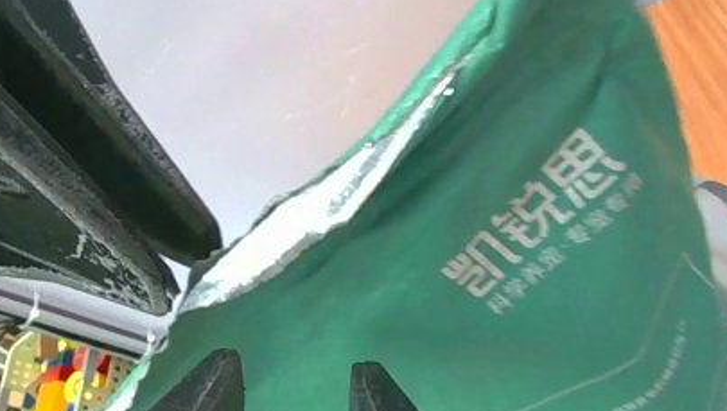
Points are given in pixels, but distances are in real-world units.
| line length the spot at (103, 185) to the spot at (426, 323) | 74 millimeters |
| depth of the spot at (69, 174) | 146 millimeters |
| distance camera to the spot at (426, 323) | 159 millimeters |
